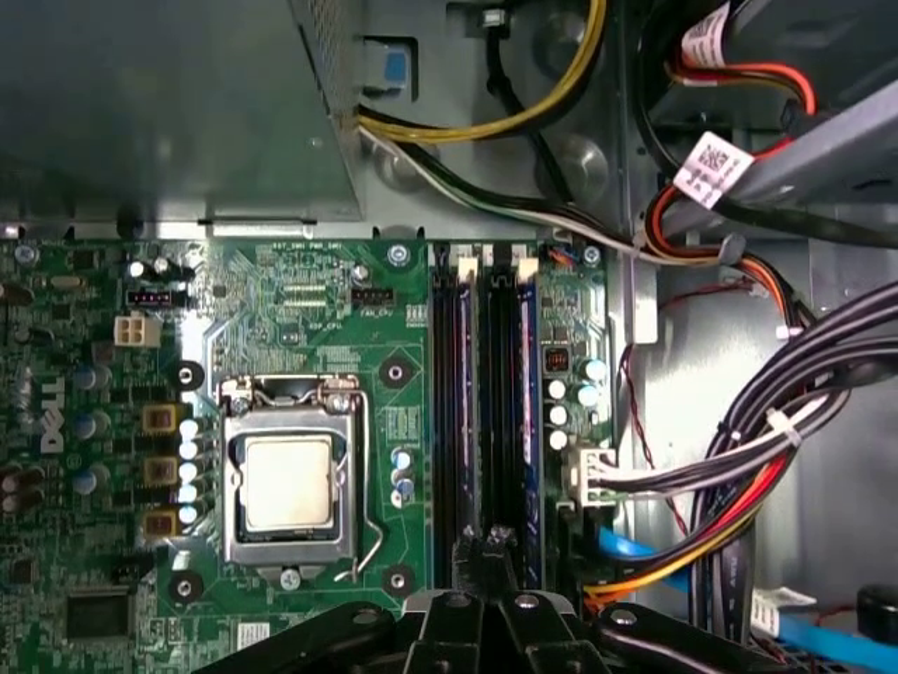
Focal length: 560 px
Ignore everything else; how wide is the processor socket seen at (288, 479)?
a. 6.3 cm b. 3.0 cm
b
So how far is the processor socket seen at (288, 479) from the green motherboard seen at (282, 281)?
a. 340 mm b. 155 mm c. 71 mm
c
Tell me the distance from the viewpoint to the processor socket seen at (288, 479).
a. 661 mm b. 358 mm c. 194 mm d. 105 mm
c
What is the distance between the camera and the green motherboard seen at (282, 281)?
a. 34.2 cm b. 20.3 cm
b
